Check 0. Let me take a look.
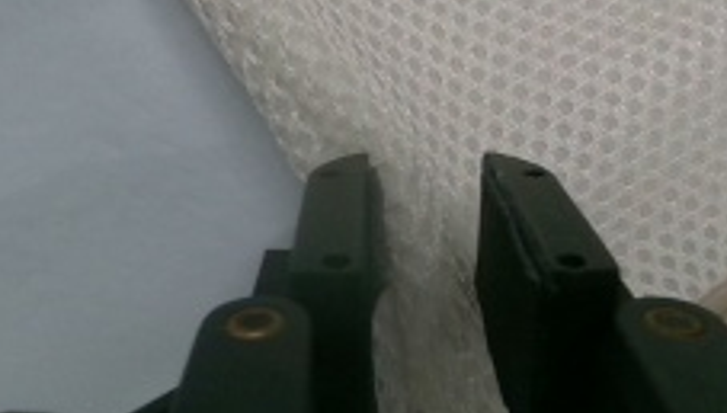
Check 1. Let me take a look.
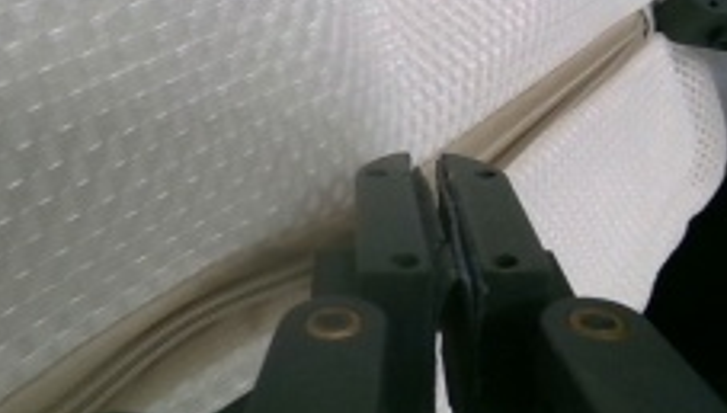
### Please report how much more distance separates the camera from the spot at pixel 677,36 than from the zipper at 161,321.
15.8 centimeters

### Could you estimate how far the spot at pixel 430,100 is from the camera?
16.6 centimeters

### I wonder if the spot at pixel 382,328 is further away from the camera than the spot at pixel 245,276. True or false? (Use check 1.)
False

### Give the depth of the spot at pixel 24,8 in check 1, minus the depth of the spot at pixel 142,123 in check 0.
-3.0 centimeters

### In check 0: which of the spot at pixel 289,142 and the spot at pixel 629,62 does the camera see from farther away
The spot at pixel 629,62

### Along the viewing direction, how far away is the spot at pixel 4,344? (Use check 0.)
11.9 centimeters

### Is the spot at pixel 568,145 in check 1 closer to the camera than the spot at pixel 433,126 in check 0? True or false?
False

